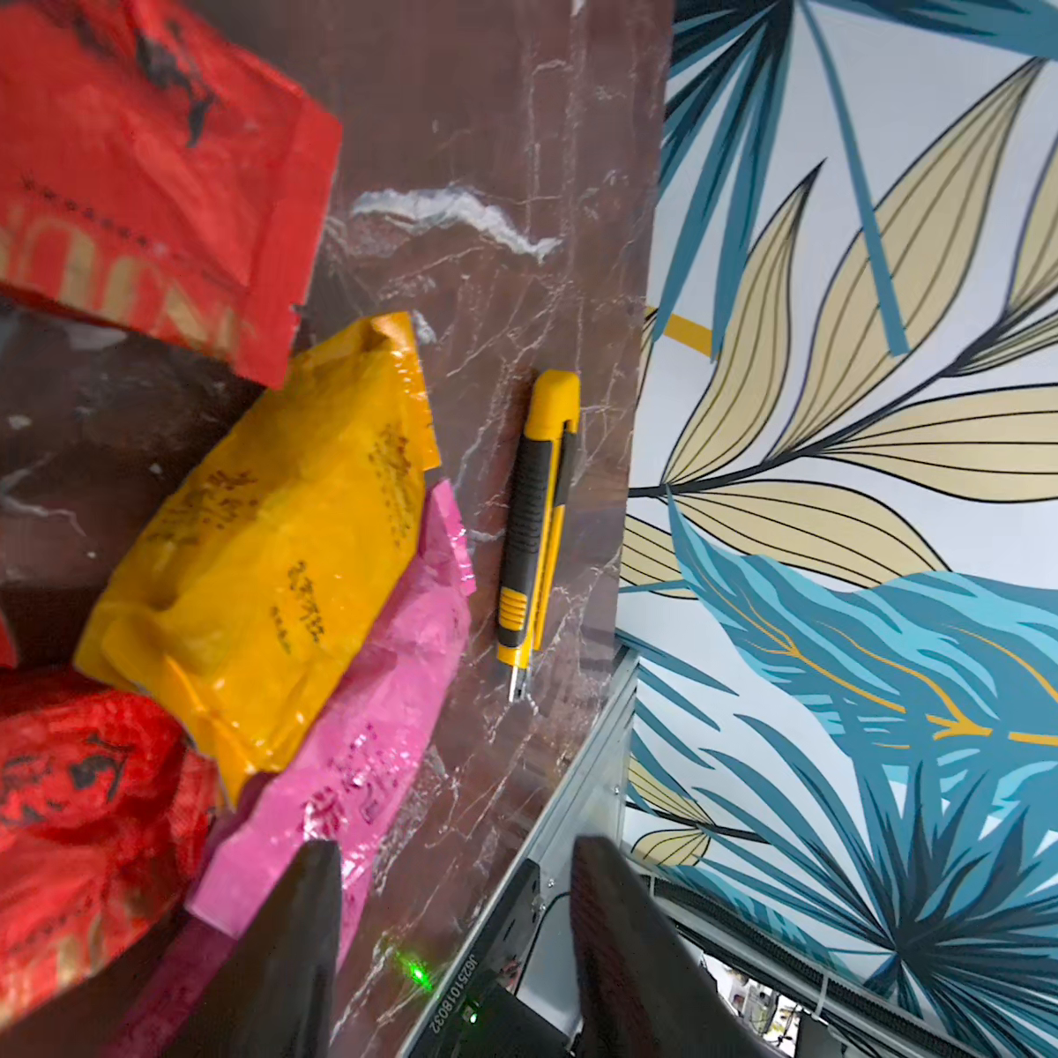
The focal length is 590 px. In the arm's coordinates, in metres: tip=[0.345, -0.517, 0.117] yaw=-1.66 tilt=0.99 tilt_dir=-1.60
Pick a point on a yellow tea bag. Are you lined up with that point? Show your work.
Yellow tea bag: at (242, 600)
Where the gripper would land if it went straight down: (241, 731)
Error right in the picture: about 0.005 m
Error up in the picture: about 0.027 m
Picture right, in the arm's axes = (cos(yaw), sin(yaw)) = (cos(-1.66), sin(-1.66)) = (-0.089, -0.996)
Picture up, in the arm's axes = (-sin(yaw), cos(yaw)) = (0.996, -0.089)
Move = error right * picture right + error up * picture up = 0.005 * (-0.089, -0.996) + 0.027 * (0.996, -0.089) = (0.026, -0.007) m
Goal = tip + move = (0.345, -0.517) + (0.026, -0.007) = (0.371, -0.524) m
Distance to move = sqrt(0.026^2 + (-0.007)^2) = 0.027 m
Lined up (within 0.02 m)? 0.027 >= 0.02, so no
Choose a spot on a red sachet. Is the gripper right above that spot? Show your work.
Red sachet: at (71, 145)
Where the gripper would land if it went straight down: (241, 731)
Error right in the picture: about -0.003 m
Error up in the picture: about 0.097 m
Picture right, in the arm's axes = (cos(yaw), sin(yaw)) = (cos(-1.66), sin(-1.66)) = (-0.089, -0.996)
Picture up, in the arm's axes = (-sin(yaw), cos(yaw)) = (0.996, -0.089)
Move = error right * picture right + error up * picture up = -0.003 * (-0.089, -0.996) + 0.097 * (0.996, -0.089) = (0.097, -0.006) m
Goal = tip + move = (0.345, -0.517) + (0.097, -0.006) = (0.442, -0.523) m
Distance to move = sqrt(0.097^2 + (-0.006)^2) = 0.097 m
Lined up (within 0.02 m)? 0.097 >= 0.02, so no
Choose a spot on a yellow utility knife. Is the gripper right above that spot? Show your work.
Yellow utility knife: at (547, 450)
Where the gripper would land if it went straight down: (241, 731)
Error right in the picture: about 0.183 m
Error up in the picture: about 0.006 m
Picture right, in the arm's axes = (cos(yaw), sin(yaw)) = (cos(-1.66), sin(-1.66)) = (-0.089, -0.996)
Picture up, in the arm's axes = (-sin(yaw), cos(yaw)) = (0.996, -0.089)
Move = error right * picture right + error up * picture up = 0.183 * (-0.089, -0.996) + 0.006 * (0.996, -0.089) = (-0.010, -0.183) m
Goal = tip + move = (0.345, -0.517) + (-0.010, -0.183) = (0.335, -0.700) m
Distance to move = sqrt((-0.010)^2 + (-0.183)^2) = 0.183 m
Lined up (within 0.02 m)? 0.183 >= 0.02, so no
